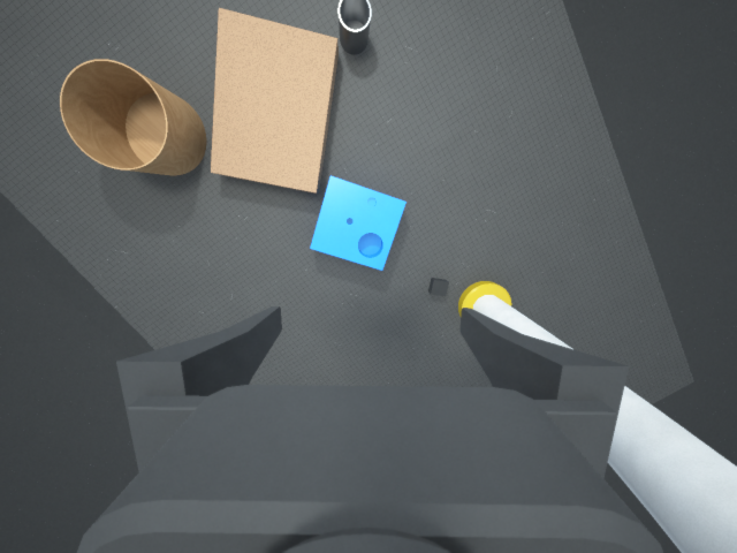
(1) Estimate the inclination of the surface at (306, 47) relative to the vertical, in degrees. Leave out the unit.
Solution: 90
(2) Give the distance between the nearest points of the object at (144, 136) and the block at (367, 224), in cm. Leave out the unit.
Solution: 18.7
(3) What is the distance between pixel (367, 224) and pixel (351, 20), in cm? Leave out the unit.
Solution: 27.4
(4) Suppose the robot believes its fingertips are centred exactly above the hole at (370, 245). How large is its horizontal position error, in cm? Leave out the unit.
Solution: 2.0
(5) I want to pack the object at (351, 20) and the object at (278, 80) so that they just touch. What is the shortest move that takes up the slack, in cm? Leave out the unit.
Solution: 0.9
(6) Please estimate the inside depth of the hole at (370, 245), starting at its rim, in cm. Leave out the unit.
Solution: 2.3
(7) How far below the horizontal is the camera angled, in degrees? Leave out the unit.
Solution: 74
